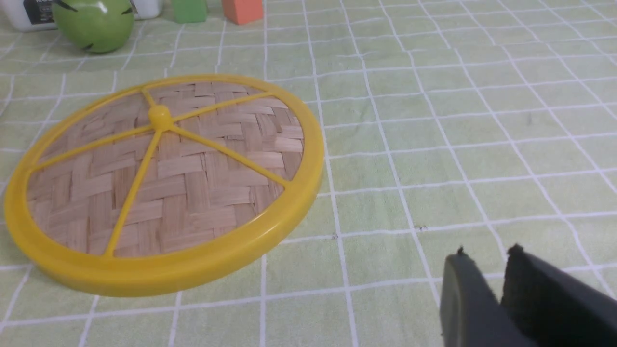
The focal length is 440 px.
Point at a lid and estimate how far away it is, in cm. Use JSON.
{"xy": [164, 178], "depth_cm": 28.0}
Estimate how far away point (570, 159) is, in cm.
32.2
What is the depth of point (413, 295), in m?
0.25
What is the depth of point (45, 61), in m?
0.47
